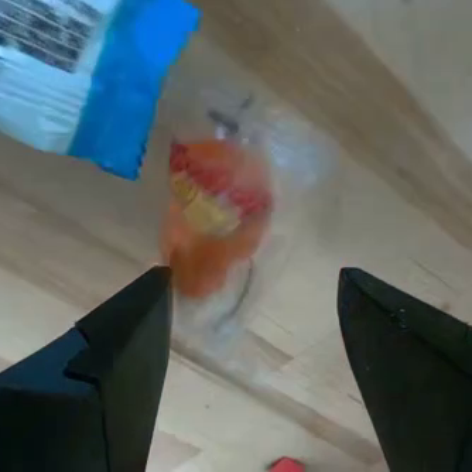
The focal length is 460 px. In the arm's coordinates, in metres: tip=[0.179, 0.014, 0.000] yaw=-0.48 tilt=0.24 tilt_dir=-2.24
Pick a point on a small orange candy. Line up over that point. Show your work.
Small orange candy: pixel (214, 216)
Going straight down, the gripper lands at: (266, 265)
Error right in the picture ≈ -0.013 m
Error up in the picture ≈ 0.015 m
Picture right, in the arm's axes = (cos(yaw), sin(yaw)) = (cos(-0.48), sin(-0.48)) = (0.887, -0.462)
Picture up, in the arm's axes = (-sin(yaw), cos(yaw)) = (0.462, 0.887)
Move = error right × picture right + error up × picture up = -0.013 × (0.887, -0.462) + 0.015 × (0.462, 0.887) = (-0.005, 0.019) m
Target = tip + move = (0.179, 0.014) + (-0.005, 0.019) = (0.174, 0.033) m
Distance to move = √((-0.005)² + 0.019²) = 0.01965 m
Lined up already (within 0.02 m)? 0.01965 < 0.02, so yes
